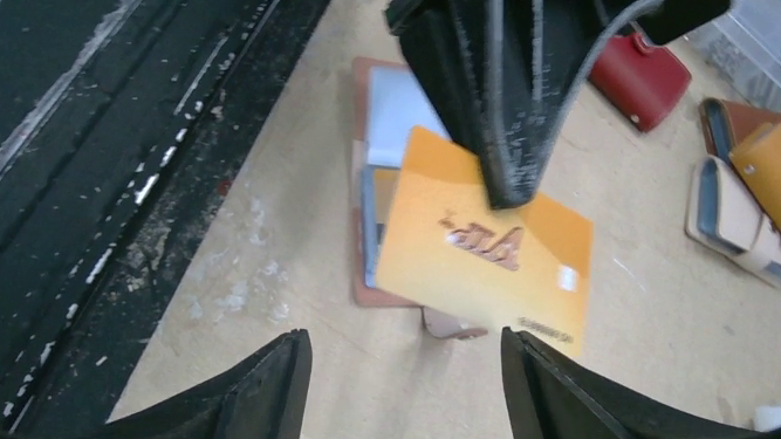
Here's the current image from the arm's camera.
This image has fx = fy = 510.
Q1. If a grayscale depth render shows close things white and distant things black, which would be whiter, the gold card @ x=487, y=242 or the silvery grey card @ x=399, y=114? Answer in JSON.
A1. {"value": "the gold card"}

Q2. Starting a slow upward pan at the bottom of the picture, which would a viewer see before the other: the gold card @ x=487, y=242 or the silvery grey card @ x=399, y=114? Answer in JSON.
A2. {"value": "the gold card"}

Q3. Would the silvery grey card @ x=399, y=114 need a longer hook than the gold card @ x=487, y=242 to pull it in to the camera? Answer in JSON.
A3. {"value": "yes"}

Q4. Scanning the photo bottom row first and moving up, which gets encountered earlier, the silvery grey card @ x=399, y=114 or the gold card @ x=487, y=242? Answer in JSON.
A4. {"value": "the gold card"}

